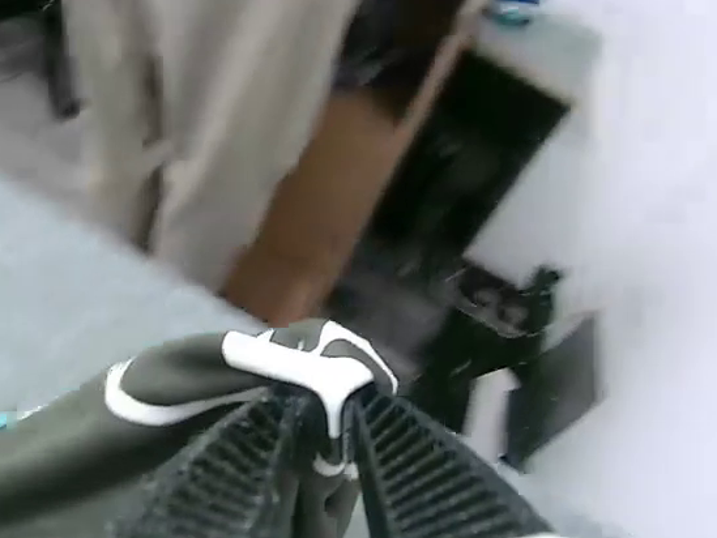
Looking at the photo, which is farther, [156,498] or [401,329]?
[401,329]

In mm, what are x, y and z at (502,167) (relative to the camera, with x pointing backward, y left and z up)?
(-1328, -321, 226)

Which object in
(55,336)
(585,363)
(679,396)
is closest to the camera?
(55,336)

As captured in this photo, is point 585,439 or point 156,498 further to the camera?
point 585,439

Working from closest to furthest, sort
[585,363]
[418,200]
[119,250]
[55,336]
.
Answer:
1. [55,336]
2. [119,250]
3. [585,363]
4. [418,200]

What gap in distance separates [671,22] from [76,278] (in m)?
1.213

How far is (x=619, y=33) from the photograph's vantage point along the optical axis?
50.48 inches

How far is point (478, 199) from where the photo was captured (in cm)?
140.2

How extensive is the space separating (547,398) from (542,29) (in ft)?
2.605

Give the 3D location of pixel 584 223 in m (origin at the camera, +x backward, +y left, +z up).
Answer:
(-1.327, -0.506, 0.101)

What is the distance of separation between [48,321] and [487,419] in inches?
40.39

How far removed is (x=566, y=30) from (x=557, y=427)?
0.885 metres

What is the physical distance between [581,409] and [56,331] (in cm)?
86.8

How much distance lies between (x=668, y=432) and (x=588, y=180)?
2.163 ft

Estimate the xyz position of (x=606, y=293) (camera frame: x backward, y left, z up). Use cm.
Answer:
(-115.1, -48.2, -4.7)

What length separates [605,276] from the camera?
1187 mm

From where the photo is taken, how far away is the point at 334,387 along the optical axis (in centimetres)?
12.0

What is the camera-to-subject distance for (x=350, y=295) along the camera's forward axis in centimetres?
146.8

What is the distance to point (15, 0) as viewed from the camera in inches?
66.46

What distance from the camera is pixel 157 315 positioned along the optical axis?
469 mm

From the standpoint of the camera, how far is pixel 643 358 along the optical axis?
37.54 inches

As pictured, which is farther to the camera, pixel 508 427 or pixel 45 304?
pixel 508 427

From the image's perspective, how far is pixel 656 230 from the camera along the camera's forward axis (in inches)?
43.41
